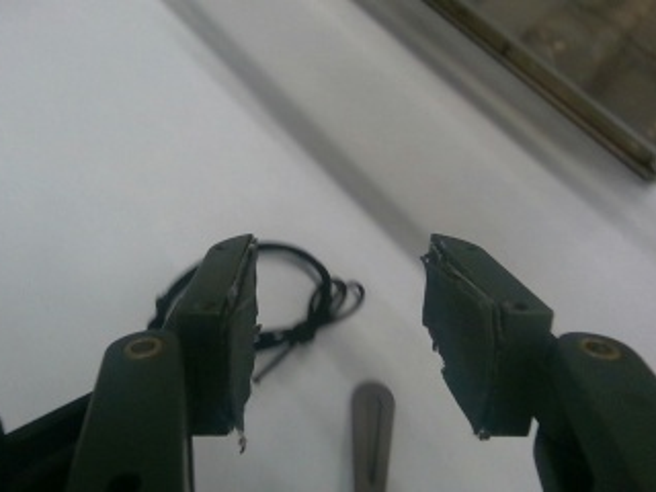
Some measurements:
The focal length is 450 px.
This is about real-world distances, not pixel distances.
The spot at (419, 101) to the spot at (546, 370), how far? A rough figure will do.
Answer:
14 cm
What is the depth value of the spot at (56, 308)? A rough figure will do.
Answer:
14 cm
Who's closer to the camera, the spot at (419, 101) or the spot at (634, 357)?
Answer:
The spot at (634, 357)
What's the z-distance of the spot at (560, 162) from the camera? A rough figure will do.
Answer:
18 cm
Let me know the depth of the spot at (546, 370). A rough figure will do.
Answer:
7 cm
